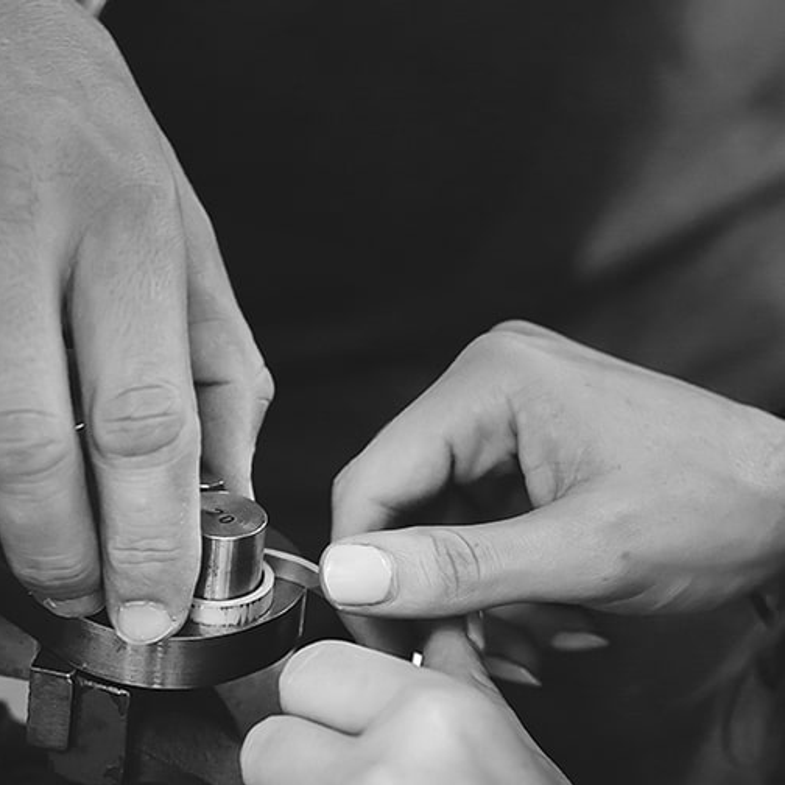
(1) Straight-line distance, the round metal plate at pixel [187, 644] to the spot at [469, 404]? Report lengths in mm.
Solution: 110 mm
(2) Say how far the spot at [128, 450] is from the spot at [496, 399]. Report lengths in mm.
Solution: 128 mm
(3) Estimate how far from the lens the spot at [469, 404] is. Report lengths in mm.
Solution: 511 mm
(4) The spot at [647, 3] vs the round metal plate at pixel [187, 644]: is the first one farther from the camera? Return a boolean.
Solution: true
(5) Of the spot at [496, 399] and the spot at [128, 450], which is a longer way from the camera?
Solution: the spot at [496, 399]
